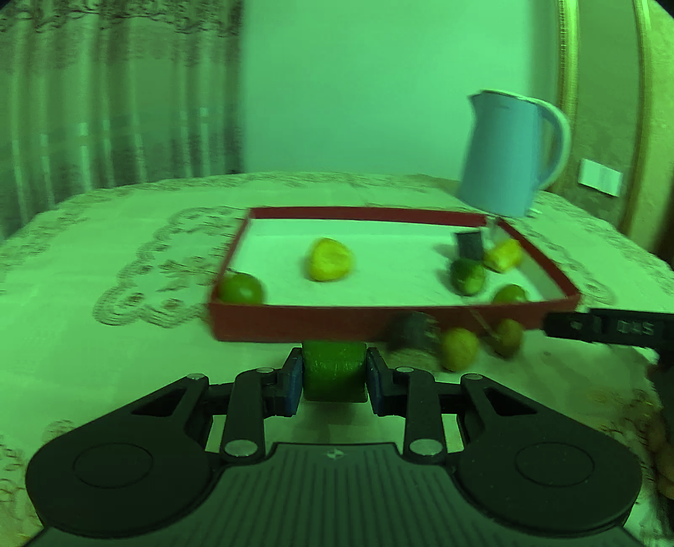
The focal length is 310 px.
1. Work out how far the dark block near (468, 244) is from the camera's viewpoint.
31.0 cm
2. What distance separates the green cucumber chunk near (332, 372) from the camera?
12.9 cm
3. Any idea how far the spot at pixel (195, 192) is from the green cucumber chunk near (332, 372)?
50.1 cm
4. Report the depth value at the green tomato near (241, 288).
21.3 cm
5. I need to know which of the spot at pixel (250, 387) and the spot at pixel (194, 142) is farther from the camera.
the spot at pixel (194, 142)
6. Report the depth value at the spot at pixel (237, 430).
6.6 cm
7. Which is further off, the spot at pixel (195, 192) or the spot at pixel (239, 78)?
the spot at pixel (239, 78)
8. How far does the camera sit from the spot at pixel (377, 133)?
115.0 cm
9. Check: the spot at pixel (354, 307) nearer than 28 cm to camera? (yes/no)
yes
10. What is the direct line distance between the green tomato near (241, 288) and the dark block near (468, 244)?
23.1 cm
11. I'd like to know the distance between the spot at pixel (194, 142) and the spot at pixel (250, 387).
126.6 cm
